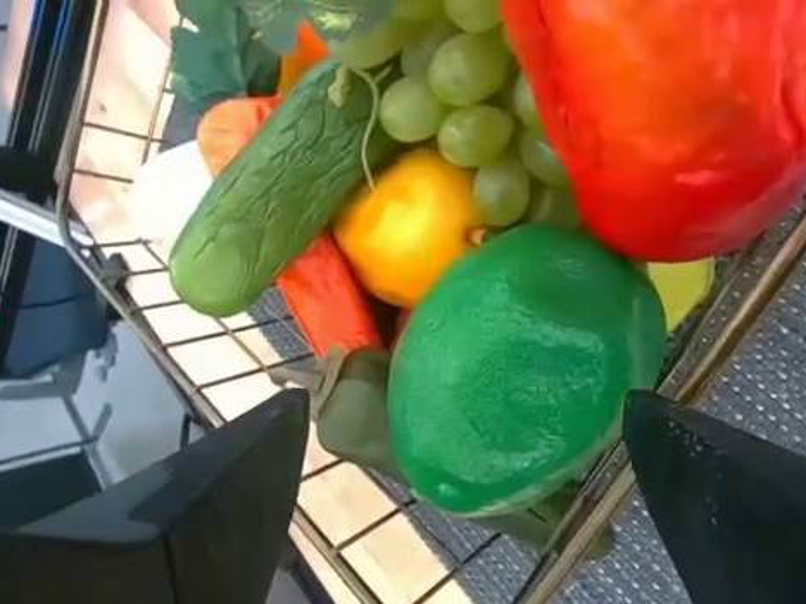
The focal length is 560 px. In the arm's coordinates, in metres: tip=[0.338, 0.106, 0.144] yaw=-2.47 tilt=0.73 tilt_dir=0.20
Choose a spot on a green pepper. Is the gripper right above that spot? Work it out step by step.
Green pepper: at (520, 373)
Spot straight below the gripper: (518, 394)
Gap right in the image ≈ 0.000 m
Gap up in the image ≈ 0.004 m
Image right, in the arm's axes = (cos(yaw), sin(yaw)) = (cos(-2.47), sin(-2.47)) = (-0.783, -0.622)
Image up, in the arm's axes = (-sin(yaw), cos(yaw)) = (0.622, -0.783)
Move = gap right × image right + gap up × image up = 0.000 × (-0.783, -0.622) + 0.004 × (0.622, -0.783) = (0.002, -0.003) m
New position = tip + move = (0.338, 0.106) + (0.002, -0.003) = (0.340, 0.103) m
Length of the move = √(0.002² + (-0.003)²) = 0.004 m
Lined up (within 0.02 m)? 0.004 < 0.02, so yes
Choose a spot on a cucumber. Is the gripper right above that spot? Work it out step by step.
Cucumber: at (278, 197)
Spot straight below the gripper: (518, 394)
Gap right in the image ≈ -0.079 m
Gap up in the image ≈ 0.050 m
Image right, in the arm's axes = (cos(yaw), sin(yaw)) = (cos(-2.47), sin(-2.47)) = (-0.783, -0.622)
Image up, in the arm's axes = (-sin(yaw), cos(yaw)) = (0.622, -0.783)
Move = gap right × image right + gap up × image up = -0.079 × (-0.783, -0.622) + 0.050 × (0.622, -0.783) = (0.093, 0.010) m
New position = tip + move = (0.338, 0.106) + (0.093, 0.010) = (0.431, 0.116) m
Length of the move = √(0.093² + 0.010²) = 0.094 m
Lined up (within 0.02 m)? 0.094 ≥ 0.02, so no
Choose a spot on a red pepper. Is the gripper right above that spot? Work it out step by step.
Red pepper: at (684, 104)
Spot straight below the gripper: (518, 394)
Gap right in the image ≈ 0.035 m
Gap up in the image ≈ 0.054 m
Image right, in the arm's axes = (cos(yaw), sin(yaw)) = (cos(-2.47), sin(-2.47)) = (-0.783, -0.622)
Image up, in the arm's axes = (-sin(yaw), cos(yaw)) = (0.622, -0.783)
Move = gap right × image right + gap up × image up = 0.035 × (-0.783, -0.622) + 0.054 × (0.622, -0.783) = (0.006, -0.064) m
New position = tip + move = (0.338, 0.106) + (0.006, -0.064) = (0.344, 0.042) m
Length of the move = √(0.006² + (-0.064)²) = 0.064 m
Lined up (within 0.02 m)? 0.064 ≥ 0.02, so no
